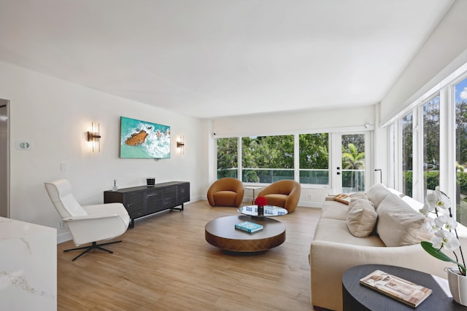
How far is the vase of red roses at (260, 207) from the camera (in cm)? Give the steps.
Endpoints: (260, 196), (260, 216)
Actual size ~ 31.2 cm
Size in pixels = 216 - 196 = 20 px
Focal length ~ 240 px
Depth = focal length * actual size / size in pixels = 240 * 31.2 / 20 = 374.4 cm
